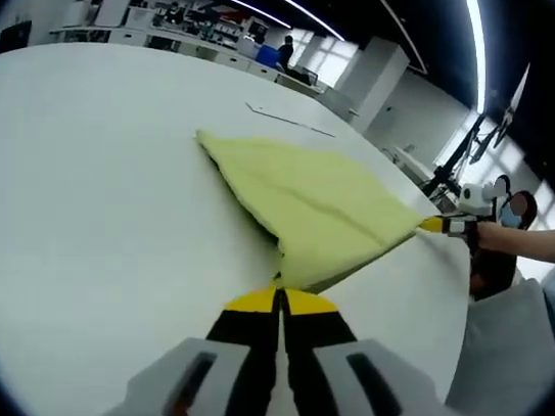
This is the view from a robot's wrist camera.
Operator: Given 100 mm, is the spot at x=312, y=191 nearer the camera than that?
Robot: No.
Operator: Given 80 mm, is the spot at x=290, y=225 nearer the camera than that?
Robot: No.
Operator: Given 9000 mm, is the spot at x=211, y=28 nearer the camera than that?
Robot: Yes.
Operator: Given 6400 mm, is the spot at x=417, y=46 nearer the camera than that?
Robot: Yes.
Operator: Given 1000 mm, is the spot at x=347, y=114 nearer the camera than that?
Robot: No.
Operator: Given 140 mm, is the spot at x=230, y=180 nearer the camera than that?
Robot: No.
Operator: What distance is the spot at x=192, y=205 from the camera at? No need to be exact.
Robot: 163 mm.
